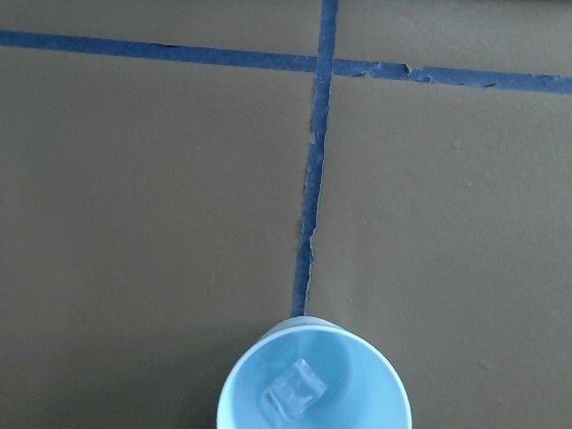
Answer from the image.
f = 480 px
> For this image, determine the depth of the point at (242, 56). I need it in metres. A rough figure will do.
Close to 0.28 metres.
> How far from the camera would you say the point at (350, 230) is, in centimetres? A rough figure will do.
Close to 28 centimetres.
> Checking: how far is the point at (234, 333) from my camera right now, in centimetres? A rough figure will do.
That's 28 centimetres.
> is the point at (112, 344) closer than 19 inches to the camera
Yes
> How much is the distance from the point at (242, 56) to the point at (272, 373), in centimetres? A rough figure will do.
About 18 centimetres, straight-line.
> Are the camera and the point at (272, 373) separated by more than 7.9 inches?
Yes
